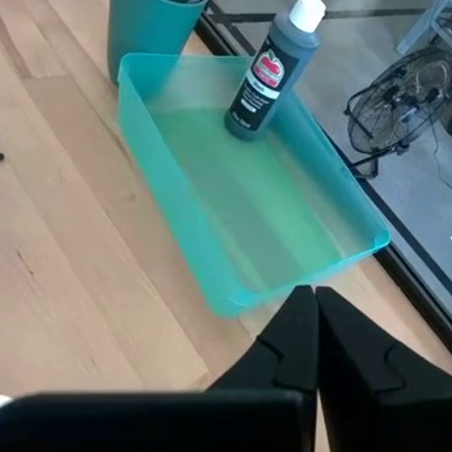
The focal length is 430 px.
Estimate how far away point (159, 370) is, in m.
0.316
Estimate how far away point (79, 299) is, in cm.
31.7
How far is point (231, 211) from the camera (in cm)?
42.8
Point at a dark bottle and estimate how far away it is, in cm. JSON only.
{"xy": [292, 41], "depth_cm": 40.0}
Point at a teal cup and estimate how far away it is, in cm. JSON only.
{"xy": [150, 24], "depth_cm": 37.1}
